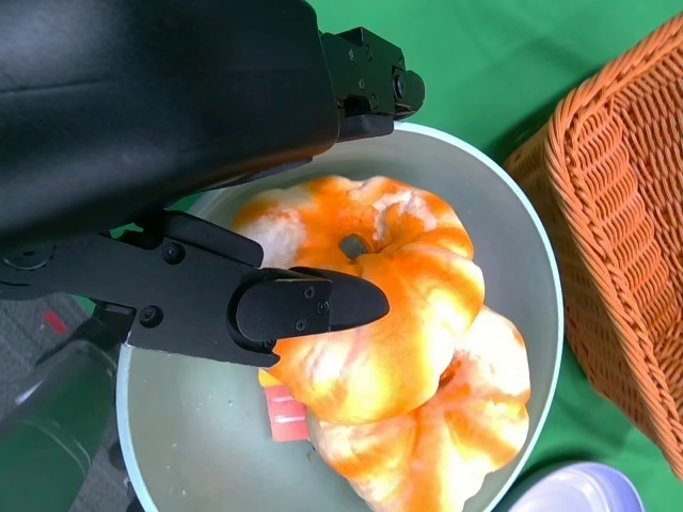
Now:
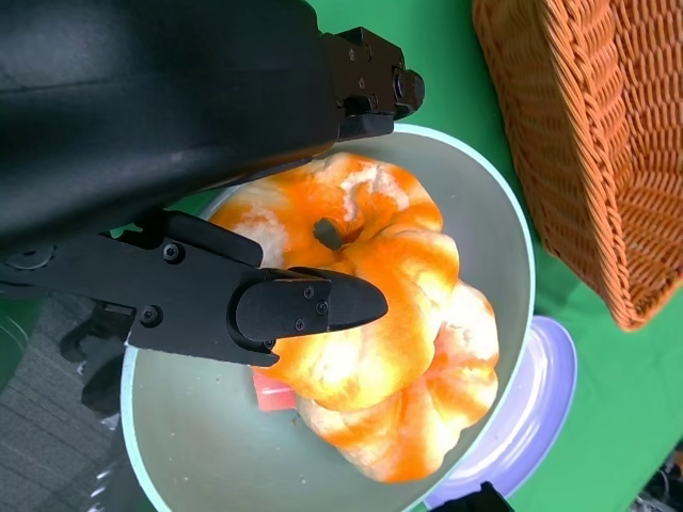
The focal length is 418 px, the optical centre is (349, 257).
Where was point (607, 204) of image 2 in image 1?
[647, 361]
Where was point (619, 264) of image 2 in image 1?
[671, 418]
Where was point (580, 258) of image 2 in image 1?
[629, 406]
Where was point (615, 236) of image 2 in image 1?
[660, 390]
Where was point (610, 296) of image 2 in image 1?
[666, 450]
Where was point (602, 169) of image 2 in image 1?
[635, 329]
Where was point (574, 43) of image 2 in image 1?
[592, 224]
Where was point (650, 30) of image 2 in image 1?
[672, 183]
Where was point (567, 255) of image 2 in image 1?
[615, 399]
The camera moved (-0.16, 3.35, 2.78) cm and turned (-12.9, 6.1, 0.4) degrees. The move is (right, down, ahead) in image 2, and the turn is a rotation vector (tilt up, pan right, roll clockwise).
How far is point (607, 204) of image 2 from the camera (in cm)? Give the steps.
In image 1: (647, 361)
Lens distortion: small
Corrected for the turn = (647, 361) rotated by (12.9, -6.1, -0.4) degrees = (578, 260)
Parallax in y = 260 - 204 = 56 px
Pixels from centre = 260 - 257 = 3 px
Depth = (focal length * move down - pixels from centre * move ahead) / parallax = (418 * 3.35 - 3 * 2.78) / 56 = (1400.3 - 8.34) / 56 = 1391.96 / 56 = 24.9 cm
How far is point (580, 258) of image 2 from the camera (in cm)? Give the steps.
In image 1: (629, 406)
Lens distortion: small
Corrected for the turn = (629, 406) rotated by (12.9, -6.1, -0.4) degrees = (558, 299)
Parallax in y = 299 - 258 = 41 px
Pixels from centre = 299 - 257 = 42 px
Depth = (focal length * move down - pixels from centre * move ahead) / parallax = (418 * 3.35 - 42 * 2.78) / 41 = (1400.3 - 116.76) / 41 = 1283.54 / 41 = 31.3 cm
